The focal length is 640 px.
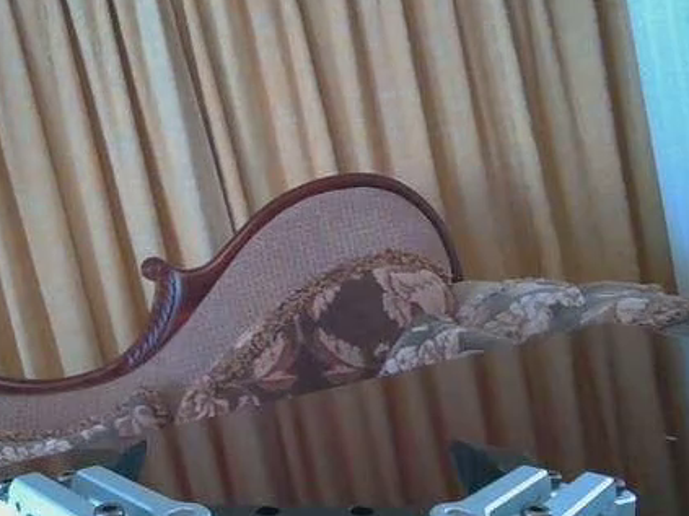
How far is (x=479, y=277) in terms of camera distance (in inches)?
94.34

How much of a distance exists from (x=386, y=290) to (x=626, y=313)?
57.4 centimetres

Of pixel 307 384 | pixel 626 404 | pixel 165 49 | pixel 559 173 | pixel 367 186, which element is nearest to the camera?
pixel 626 404

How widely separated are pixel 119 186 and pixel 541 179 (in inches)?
58.05

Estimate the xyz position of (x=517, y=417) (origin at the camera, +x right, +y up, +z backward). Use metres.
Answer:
(0.111, -0.104, -0.421)

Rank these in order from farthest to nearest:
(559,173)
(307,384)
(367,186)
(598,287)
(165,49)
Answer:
(559,173) > (165,49) > (367,186) > (307,384) > (598,287)

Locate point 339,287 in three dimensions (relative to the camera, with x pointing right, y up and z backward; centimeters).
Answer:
(-1.3, -6.9, -147.3)

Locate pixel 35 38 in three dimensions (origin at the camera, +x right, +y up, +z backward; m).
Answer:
(-1.042, 0.745, -2.094)

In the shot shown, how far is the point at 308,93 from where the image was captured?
2.276 m

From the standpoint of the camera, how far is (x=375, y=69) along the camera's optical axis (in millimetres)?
2341

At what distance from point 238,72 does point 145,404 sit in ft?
4.128

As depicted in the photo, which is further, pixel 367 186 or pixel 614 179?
pixel 614 179

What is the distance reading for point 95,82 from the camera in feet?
6.936

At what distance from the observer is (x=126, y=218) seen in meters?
2.140

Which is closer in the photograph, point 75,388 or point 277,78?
point 75,388

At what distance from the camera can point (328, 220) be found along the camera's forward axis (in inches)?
67.28

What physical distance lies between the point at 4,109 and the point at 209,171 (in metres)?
0.721

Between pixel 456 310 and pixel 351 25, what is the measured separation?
1273mm

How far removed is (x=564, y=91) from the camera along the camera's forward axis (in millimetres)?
2481

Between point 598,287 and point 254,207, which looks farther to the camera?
point 254,207

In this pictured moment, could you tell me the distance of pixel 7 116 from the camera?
2.071 m

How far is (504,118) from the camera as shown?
240.0 cm

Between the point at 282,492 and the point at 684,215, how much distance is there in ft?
6.315
